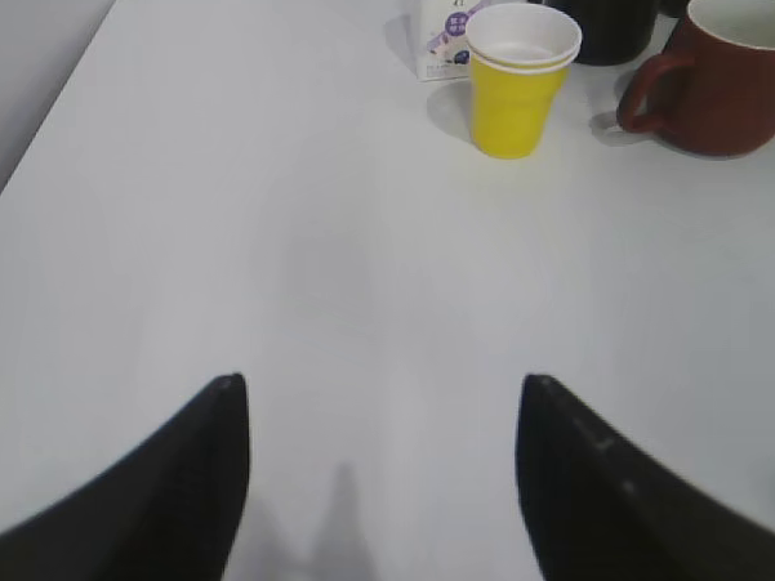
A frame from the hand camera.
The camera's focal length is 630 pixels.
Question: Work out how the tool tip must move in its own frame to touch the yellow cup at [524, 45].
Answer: Roughly 103 millimetres to the right, 47 millimetres up and 352 millimetres forward.

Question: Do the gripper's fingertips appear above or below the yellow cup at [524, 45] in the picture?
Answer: In the picture, the gripper's fingertips are below the yellow cup at [524, 45].

